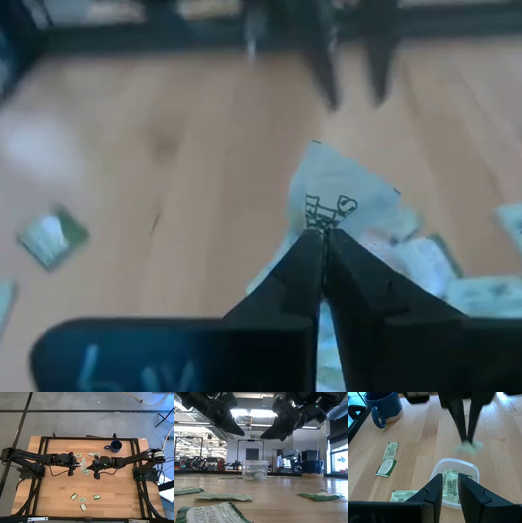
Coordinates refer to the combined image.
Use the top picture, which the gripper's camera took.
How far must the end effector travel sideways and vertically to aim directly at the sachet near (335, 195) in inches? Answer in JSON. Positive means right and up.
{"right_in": 0.2, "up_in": 0.7}
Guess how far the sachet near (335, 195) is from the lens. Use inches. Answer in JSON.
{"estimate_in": 4.3}
